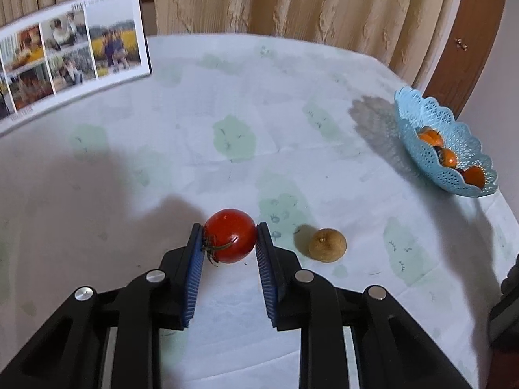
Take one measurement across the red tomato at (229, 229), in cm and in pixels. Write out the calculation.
Actual size ≈ 2.7 cm
Opposite edges: (229, 208), (229, 263)
Size in the image = 263 - 208 = 55 px
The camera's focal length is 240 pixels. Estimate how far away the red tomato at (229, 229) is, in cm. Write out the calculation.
Depth = focal length · actual size / size in the image = 240 · 2.7 / 55 = 11.8 cm
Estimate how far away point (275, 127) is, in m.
0.271
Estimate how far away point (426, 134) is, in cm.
26.3
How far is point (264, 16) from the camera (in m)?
0.594
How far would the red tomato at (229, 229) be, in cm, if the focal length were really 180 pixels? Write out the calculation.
Depth = focal length · actual size / size in the image = 180 · 2.7 / 55 = 8.8 cm
